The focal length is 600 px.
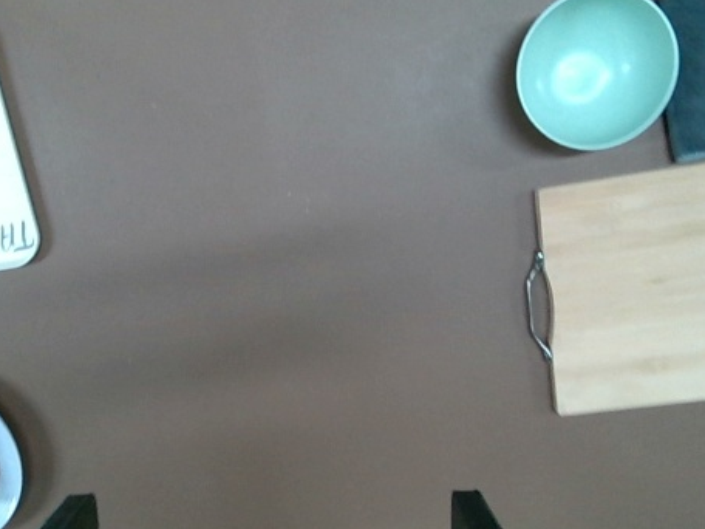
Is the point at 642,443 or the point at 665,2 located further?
the point at 642,443

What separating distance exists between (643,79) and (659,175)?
9.3 cm

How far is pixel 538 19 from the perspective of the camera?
57.1cm

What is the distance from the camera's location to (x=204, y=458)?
26.42 inches

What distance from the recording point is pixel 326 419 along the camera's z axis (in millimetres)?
655

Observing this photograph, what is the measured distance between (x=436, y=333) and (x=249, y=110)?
11.70 inches

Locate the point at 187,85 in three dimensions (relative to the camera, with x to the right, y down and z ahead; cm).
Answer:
(-16.5, -17.8, 59.4)

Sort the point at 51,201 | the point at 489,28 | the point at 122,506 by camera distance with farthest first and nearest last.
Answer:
the point at 122,506 → the point at 51,201 → the point at 489,28

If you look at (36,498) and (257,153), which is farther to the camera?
(36,498)

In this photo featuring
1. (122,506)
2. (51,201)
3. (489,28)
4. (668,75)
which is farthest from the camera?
(122,506)

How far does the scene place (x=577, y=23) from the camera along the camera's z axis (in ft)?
1.807

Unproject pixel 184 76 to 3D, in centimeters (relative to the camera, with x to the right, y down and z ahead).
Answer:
(-16.8, -18.7, 59.2)

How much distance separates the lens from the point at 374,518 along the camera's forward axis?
2.218 ft

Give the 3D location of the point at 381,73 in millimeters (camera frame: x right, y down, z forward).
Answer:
(27, -184, 585)

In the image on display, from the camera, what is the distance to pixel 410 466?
66.1cm

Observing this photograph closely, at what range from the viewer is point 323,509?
2.219ft

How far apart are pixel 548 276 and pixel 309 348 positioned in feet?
0.835

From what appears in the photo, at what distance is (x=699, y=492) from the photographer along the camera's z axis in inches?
25.64

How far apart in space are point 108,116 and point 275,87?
0.176m

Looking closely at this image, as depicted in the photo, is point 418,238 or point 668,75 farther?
point 418,238

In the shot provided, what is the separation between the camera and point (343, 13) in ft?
1.890

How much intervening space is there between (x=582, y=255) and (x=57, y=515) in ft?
1.829

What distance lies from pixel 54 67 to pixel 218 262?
25.8 cm
